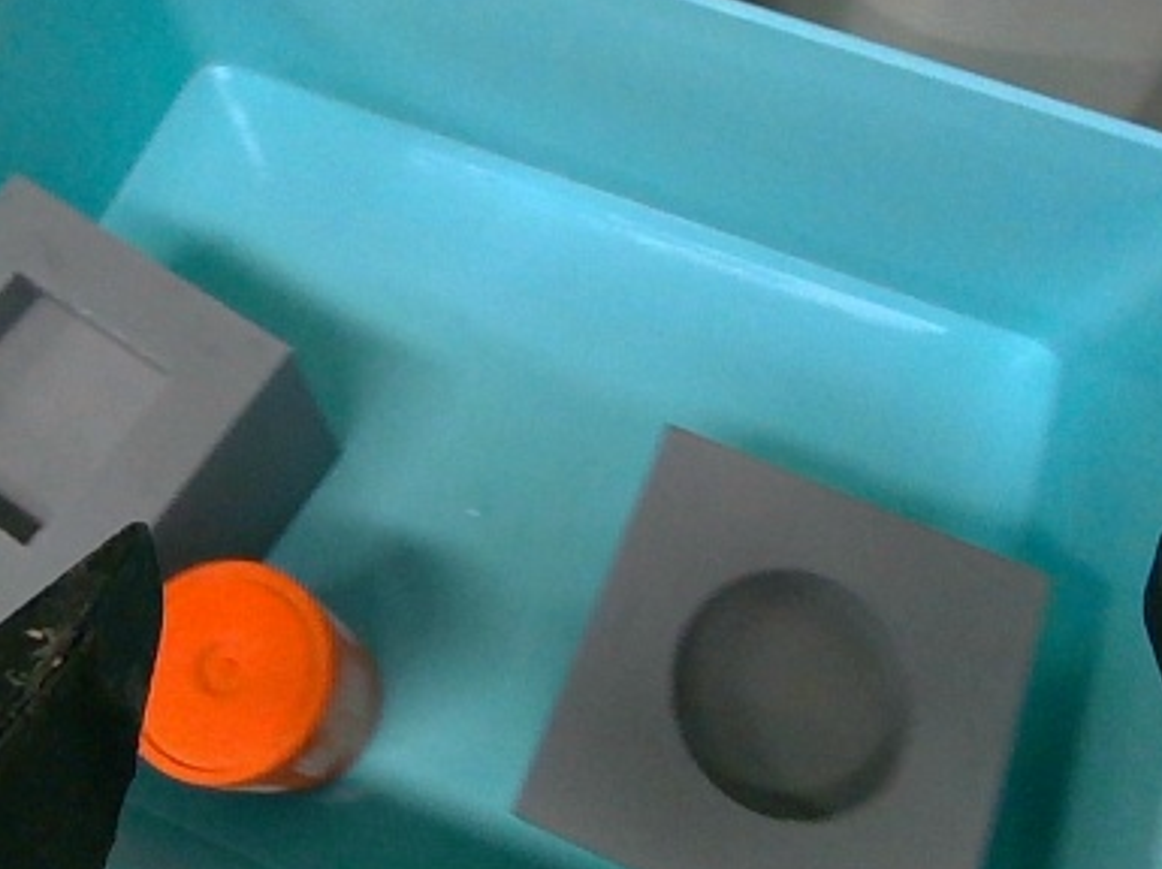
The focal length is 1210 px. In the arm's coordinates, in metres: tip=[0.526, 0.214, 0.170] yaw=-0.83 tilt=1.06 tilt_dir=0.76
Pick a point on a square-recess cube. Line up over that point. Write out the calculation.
Square-recess cube: pixel (49, 393)
Where the gripper would land: (586, 810)
Gap right in the picture ≈ -0.130 m
Gap up in the picture ≈ 0.093 m
Picture right, in the arm's axes = (cos(yaw), sin(yaw)) = (cos(-0.83), sin(-0.83)) = (0.675, -0.738)
Picture up, in the arm's axes = (-sin(yaw), cos(yaw)) = (0.738, 0.675)
Move = gap right * picture right + gap up * picture up = -0.130 * (0.675, -0.738) + 0.093 * (0.738, 0.675) = (-0.019, 0.159) m
Target = tip + move = (0.526, 0.214) + (-0.019, 0.159) = (0.507, 0.373) m
Distance to move = sqrt((-0.019)^2 + 0.159^2) = 0.160 m
Already lined up (within 0.02 m)? 0.160 >= 0.02, so no
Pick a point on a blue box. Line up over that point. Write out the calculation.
Blue box: pixel (559, 203)
Where the gripper would land: (586, 810)
Gap right in the picture ≈ -0.005 m
Gap up in the picture ≈ 0.189 m
Picture right, in the arm's axes = (cos(yaw), sin(yaw)) = (cos(-0.83), sin(-0.83)) = (0.675, -0.738)
Picture up, in the arm's axes = (-sin(yaw), cos(yaw)) = (0.738, 0.675)
Move = gap right * picture right + gap up * picture up = -0.005 * (0.675, -0.738) + 0.189 * (0.738, 0.675) = (0.136, 0.131) m
Target = tip + move = (0.526, 0.214) + (0.136, 0.131) = (0.662, 0.345) m
Distance to move = sqrt(0.136^2 + 0.131^2) = 0.189 m
Already lined up (within 0.02 m)? 0.189 >= 0.02, so no
